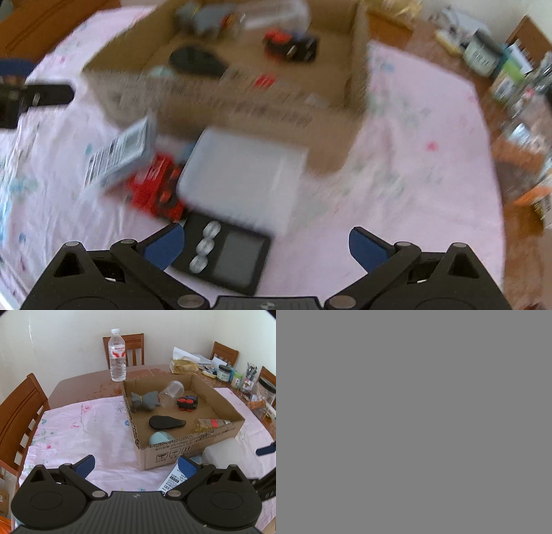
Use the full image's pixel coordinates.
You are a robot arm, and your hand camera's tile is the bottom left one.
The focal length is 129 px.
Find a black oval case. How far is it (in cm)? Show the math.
Pixel: (166, 422)
Opposite edges: (148, 422), (186, 422)
Apparent size = 186 - 148 = 38 px
Actual size ≈ 8.8 cm
Depth = focal length * actual size / apparent size = 129 * 8.8 / 38 = 29.9 cm
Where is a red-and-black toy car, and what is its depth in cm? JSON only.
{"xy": [187, 402], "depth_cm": 31.3}
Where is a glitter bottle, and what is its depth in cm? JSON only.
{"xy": [209, 424], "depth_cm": 23.4}
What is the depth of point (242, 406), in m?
0.372
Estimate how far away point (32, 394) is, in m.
0.399
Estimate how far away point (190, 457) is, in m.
0.244
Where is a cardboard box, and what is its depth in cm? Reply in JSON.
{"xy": [172, 453], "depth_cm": 21.0}
